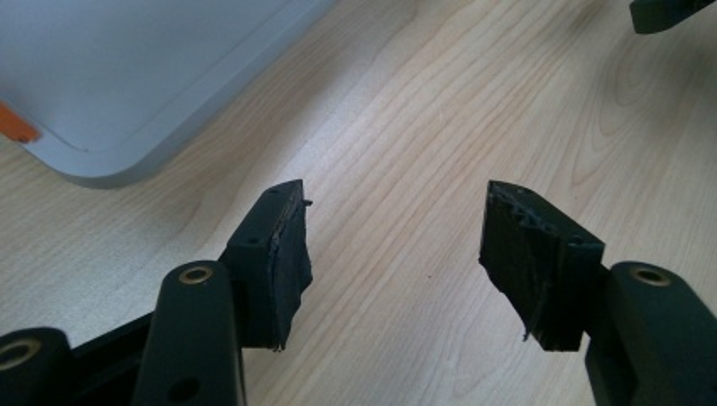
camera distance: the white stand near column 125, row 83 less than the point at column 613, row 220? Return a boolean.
true

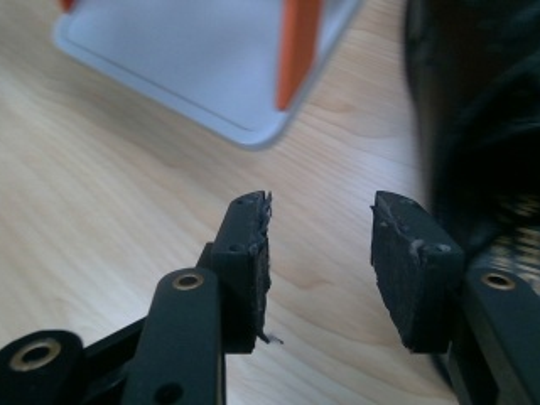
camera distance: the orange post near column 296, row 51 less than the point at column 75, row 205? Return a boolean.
true

